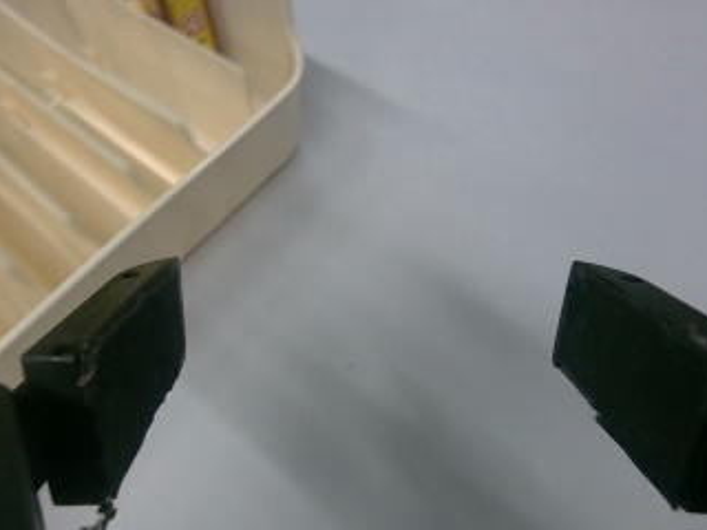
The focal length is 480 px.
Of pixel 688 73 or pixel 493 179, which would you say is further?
pixel 688 73

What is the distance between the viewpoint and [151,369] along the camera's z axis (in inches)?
3.12

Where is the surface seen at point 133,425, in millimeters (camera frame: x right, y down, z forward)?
(-35, 25, 73)

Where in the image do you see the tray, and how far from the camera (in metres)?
[219, 188], 0.187 metres

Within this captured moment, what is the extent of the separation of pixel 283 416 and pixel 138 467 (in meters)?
0.056

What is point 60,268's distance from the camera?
20.1 cm

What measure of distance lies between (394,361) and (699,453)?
5.04 inches

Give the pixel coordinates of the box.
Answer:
[186,18]

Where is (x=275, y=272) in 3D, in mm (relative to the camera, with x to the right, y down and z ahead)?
(-34, 3, 208)

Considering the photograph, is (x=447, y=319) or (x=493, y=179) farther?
(x=493, y=179)

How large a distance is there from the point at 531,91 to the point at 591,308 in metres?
0.207

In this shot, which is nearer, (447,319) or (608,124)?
(447,319)

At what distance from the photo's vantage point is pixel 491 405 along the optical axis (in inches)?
7.28

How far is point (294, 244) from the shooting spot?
0.705 feet

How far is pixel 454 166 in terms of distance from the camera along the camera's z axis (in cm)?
23.6

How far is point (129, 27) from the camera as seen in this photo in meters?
0.212

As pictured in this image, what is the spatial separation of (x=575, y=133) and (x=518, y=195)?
2.02 inches

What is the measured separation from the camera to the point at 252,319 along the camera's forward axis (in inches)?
7.80

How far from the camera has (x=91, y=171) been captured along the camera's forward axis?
223 millimetres
